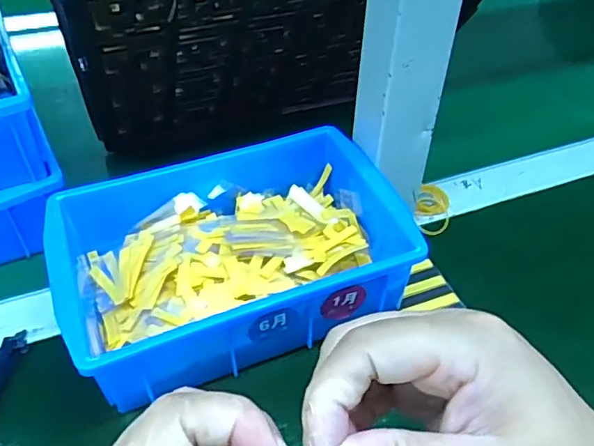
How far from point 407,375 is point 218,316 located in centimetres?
13.9

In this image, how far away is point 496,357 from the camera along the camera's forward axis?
0.17 metres

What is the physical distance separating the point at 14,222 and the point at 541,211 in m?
0.38

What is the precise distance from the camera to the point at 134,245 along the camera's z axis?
361 millimetres

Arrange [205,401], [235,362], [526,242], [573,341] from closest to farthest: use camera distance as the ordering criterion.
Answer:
[205,401] < [235,362] < [573,341] < [526,242]

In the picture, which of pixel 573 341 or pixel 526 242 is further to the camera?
pixel 526 242

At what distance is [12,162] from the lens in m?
0.34

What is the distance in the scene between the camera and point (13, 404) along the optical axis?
0.32m

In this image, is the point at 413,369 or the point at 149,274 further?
the point at 149,274

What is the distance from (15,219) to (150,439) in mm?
273

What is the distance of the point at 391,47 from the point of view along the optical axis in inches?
12.19

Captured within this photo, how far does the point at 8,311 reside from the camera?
370 millimetres

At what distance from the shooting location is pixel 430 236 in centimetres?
41.3

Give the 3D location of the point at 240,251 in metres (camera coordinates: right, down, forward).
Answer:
(-0.036, 0.019, 0.356)

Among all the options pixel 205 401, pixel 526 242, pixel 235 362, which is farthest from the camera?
pixel 526 242

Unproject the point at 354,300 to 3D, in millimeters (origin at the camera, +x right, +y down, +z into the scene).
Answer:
(34, 45, 323)

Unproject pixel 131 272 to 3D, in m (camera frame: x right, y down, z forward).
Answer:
(-0.101, 0.031, 0.344)

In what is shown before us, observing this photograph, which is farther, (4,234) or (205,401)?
(4,234)

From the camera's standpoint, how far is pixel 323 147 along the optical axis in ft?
1.32

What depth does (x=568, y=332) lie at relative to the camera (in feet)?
1.16

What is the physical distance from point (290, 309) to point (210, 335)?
46mm

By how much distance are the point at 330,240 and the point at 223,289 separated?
0.08m

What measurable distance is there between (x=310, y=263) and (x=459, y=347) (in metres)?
0.19
